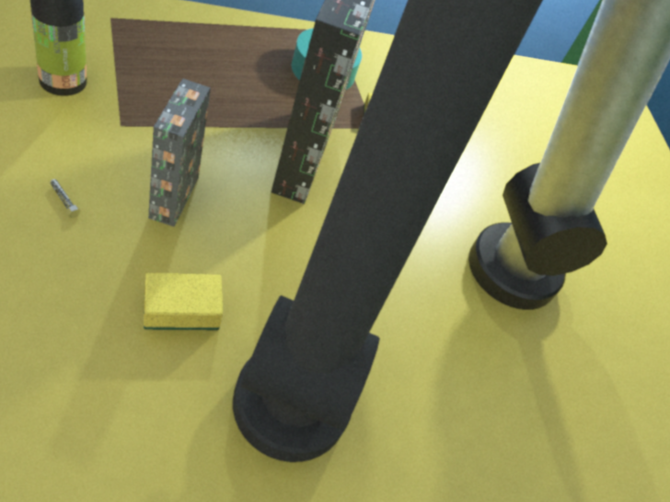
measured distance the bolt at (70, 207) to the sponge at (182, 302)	21.1 centimeters
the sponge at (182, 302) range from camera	81.4 centimeters
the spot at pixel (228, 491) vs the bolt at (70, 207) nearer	the spot at pixel (228, 491)
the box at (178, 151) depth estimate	81.5 centimeters
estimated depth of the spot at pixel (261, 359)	67.3 centimeters
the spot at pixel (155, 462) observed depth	73.2 centimeters
